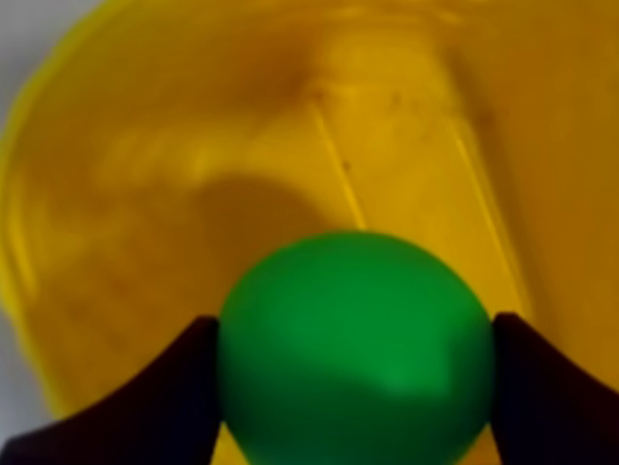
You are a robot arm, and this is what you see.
### Locate the yellow basket and estimate the distance from the camera (meters).
x=120, y=172, 0.179 m

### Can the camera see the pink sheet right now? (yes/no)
no

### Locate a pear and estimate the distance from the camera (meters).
no pear in view

